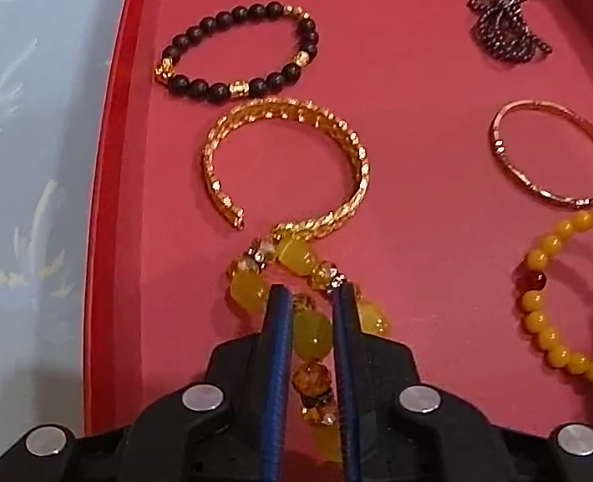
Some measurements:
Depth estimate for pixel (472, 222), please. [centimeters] 18.0 cm
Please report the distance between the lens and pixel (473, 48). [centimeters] 22.3 cm
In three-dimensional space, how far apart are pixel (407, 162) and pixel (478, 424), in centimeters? 12.9 cm
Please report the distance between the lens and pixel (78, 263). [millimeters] 162 mm
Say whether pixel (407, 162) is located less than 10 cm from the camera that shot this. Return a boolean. false
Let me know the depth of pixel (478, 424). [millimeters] 76 mm
